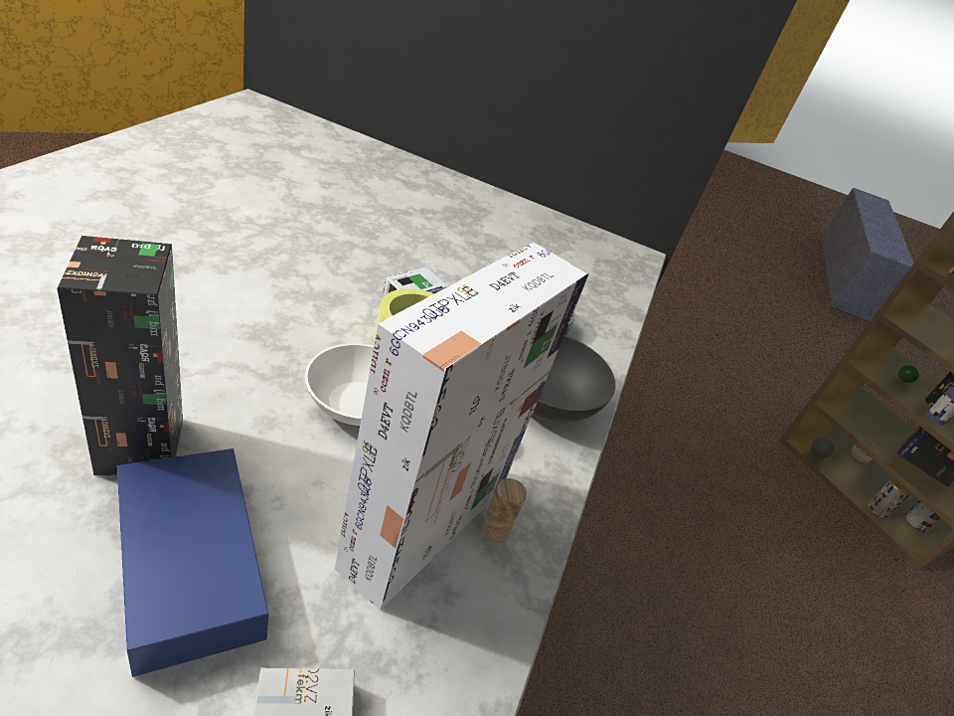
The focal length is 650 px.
1. farther from camera: the box at 123,349 or the cylinder at 503,510?
The cylinder.
2. Camera-to-spot at 590,237 range? Round it.
Approx. 1.24 m.
3. what is distance of the spot at 146,162 to the camera
Round it.
Approx. 1.06 m.
